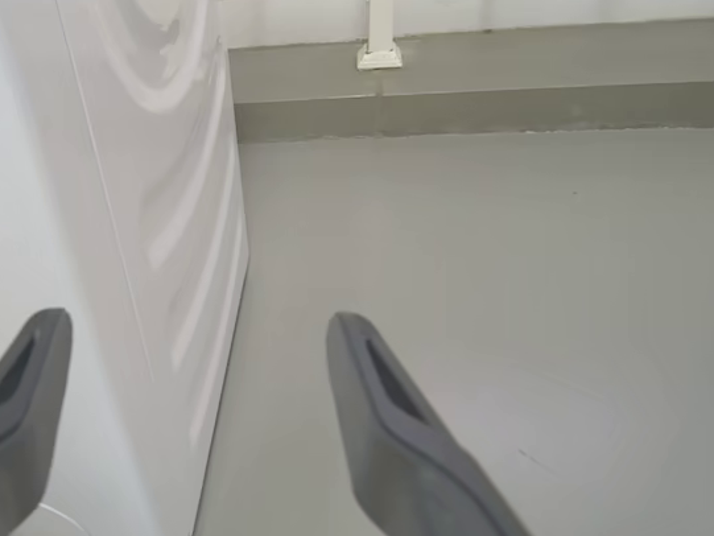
Operator: Pick the nearer of point (433, 361) and point (135, 181).
Robot: point (135, 181)
Operator: What distance separates point (298, 82) from the camera?
Robot: approximately 104.2cm
Operator: What's the distance to point (283, 252) from the camera position?
Robot: approximately 81.4cm
Operator: I need to know: is point (638, 44) over 60cm from the camera?
Robot: yes
Operator: Report the depth value at point (577, 470).
Robot: approximately 59.3cm
Operator: How far from the camera would you say point (201, 339) is?
Robot: approximately 52.7cm
